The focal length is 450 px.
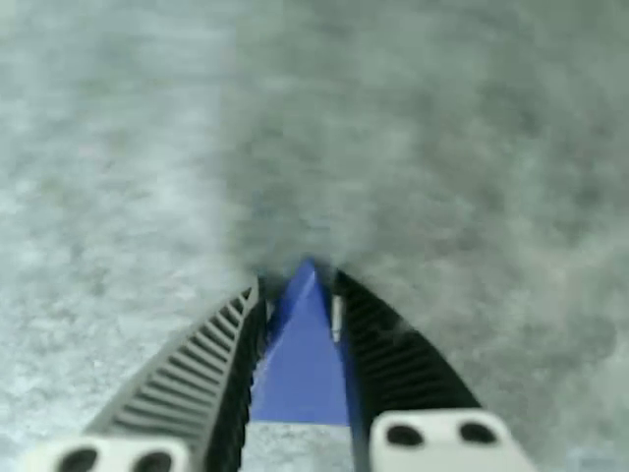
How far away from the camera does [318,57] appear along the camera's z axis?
0.075 meters

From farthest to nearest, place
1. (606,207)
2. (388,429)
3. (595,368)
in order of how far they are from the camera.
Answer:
1. (595,368)
2. (606,207)
3. (388,429)

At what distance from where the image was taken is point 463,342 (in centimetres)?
12.8

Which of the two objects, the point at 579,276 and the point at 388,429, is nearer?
the point at 388,429

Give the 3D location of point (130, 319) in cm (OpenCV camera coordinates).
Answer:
(-4.7, 2.4, 12.2)

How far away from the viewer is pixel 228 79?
0.253 feet

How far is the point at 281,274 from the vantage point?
10.9cm

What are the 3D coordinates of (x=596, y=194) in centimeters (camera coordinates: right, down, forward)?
(6.2, -0.8, 9.6)

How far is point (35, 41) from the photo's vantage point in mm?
72

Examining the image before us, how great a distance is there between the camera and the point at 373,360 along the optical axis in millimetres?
92

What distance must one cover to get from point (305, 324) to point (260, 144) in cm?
4.7

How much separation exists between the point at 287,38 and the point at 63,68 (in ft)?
0.124

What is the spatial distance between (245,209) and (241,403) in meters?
0.041

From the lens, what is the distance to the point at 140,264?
108mm

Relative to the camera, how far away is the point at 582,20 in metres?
0.073

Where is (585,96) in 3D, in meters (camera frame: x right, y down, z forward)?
(0.051, -0.024, 0.082)

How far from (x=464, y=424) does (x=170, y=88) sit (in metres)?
0.076

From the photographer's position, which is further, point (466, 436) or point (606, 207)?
point (606, 207)

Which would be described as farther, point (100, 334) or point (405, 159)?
point (100, 334)

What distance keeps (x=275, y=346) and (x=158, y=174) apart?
0.169 feet

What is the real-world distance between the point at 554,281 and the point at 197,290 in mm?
90

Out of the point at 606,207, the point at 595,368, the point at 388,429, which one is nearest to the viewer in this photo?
the point at 388,429

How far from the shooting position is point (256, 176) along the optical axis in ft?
0.298
